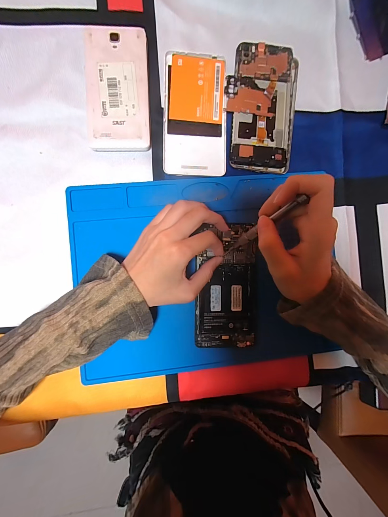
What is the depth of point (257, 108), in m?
0.276
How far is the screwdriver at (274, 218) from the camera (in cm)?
21.5
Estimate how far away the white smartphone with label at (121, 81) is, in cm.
26.7
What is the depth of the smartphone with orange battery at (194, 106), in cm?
27.8
